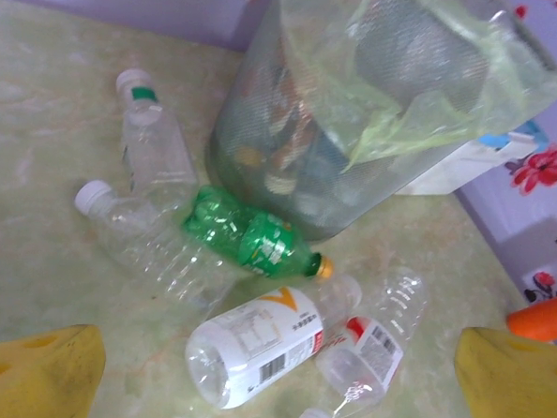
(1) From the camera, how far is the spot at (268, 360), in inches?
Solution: 11 inches.
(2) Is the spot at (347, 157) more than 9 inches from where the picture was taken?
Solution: Yes.
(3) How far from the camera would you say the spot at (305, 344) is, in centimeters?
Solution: 30 centimeters.
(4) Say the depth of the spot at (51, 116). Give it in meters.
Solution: 0.37 meters.
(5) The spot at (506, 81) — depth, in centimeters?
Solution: 23 centimeters.
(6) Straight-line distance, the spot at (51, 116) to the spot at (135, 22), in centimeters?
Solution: 24 centimeters.
